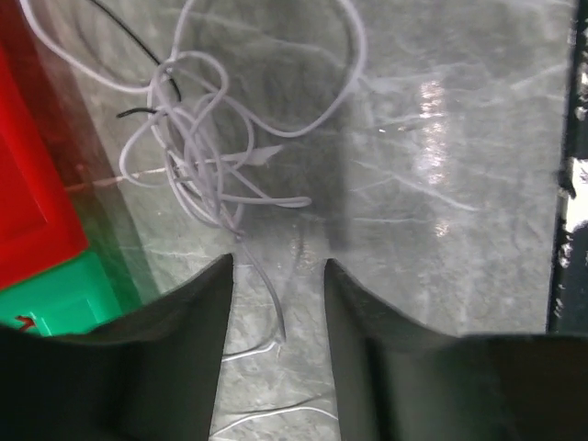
front-most of pixel x=194, y=36, pixel x=107, y=257: Pixel x=194, y=36
camera-to-pixel x=469, y=154 distance: 137 millimeters
closest between pixel x=550, y=327 and pixel x=515, y=125: Pixel x=515, y=125
pixel x=484, y=261 distance to camera: 155 millimeters
camera depth of pixel x=469, y=367: 35 millimeters
true distance pixel x=550, y=327 to pixel x=484, y=261: 49 millimeters
